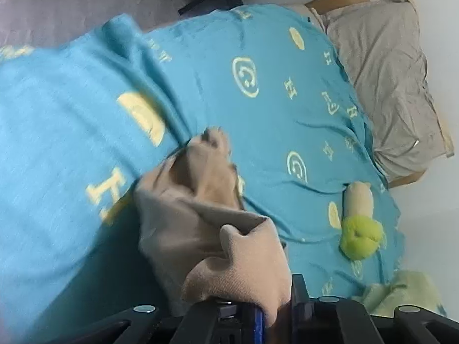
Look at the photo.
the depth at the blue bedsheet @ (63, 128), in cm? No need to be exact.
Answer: 29 cm
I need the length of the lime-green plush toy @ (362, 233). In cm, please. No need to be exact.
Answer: 20 cm
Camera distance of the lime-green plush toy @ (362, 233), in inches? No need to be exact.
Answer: 34 in
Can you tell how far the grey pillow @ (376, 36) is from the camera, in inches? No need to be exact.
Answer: 46 in
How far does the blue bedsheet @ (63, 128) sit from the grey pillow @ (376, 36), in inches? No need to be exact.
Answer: 45 in
